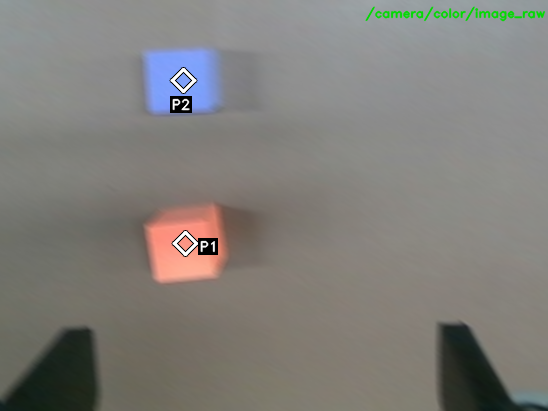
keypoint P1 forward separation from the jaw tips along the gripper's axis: 41.3 cm.
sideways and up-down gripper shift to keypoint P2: 10.3 cm to the left, 5.4 cm up.
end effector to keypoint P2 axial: 40.0 cm.
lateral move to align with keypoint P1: 10.6 cm to the left.
